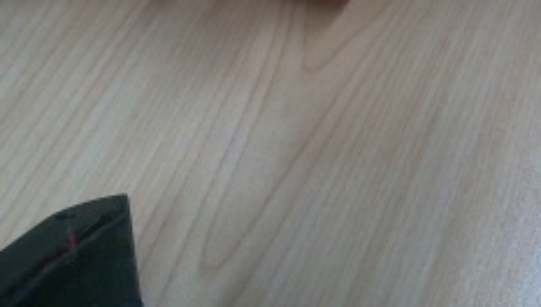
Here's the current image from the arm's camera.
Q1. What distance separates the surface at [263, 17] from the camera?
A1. about 15.3 cm

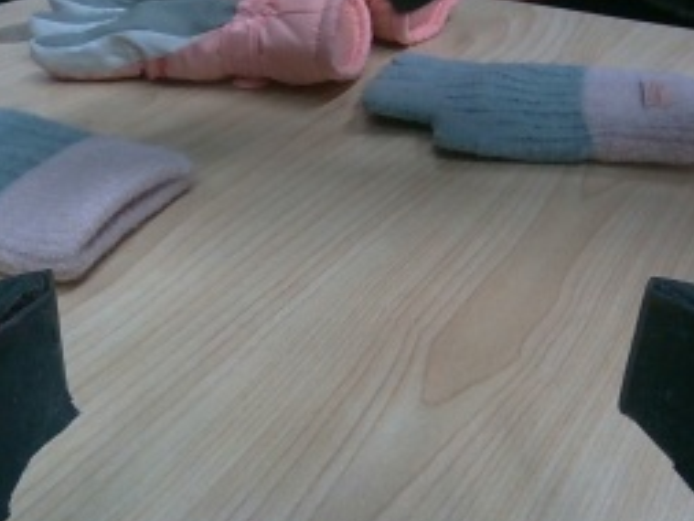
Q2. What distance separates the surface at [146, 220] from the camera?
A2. about 22.6 cm

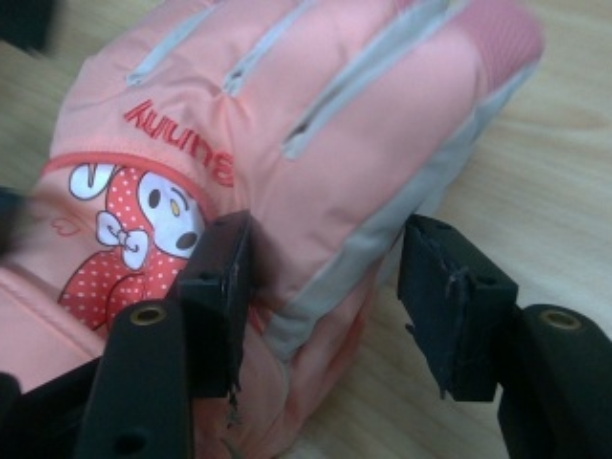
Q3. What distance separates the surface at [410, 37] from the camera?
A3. about 8.3 cm

